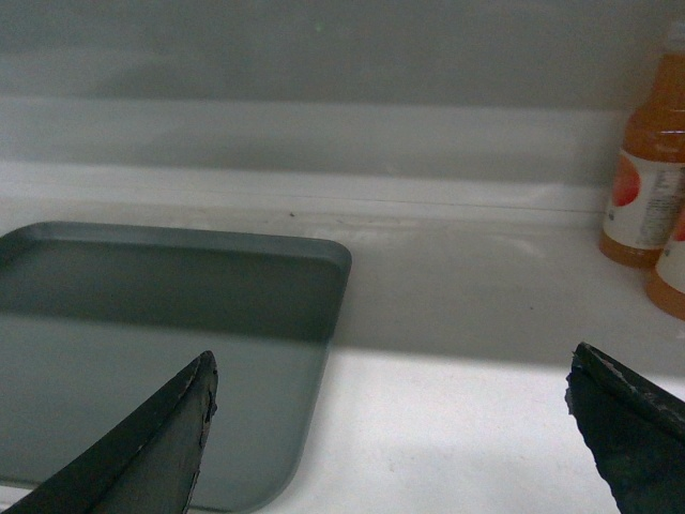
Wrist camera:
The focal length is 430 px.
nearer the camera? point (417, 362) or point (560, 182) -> Comparing how far point (417, 362) and point (560, 182) are from the camera, the nearer is point (417, 362).
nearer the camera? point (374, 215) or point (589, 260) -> Comparing how far point (374, 215) and point (589, 260) are from the camera, the nearer is point (589, 260).
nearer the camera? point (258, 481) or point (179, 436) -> Comparing how far point (258, 481) and point (179, 436) are from the camera, the nearer is point (179, 436).
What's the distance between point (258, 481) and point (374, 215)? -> The 3D distance between point (258, 481) and point (374, 215) comes to 12.8 in.
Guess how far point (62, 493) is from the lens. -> Point (62, 493) lies at roughly 2.4 in from the camera.
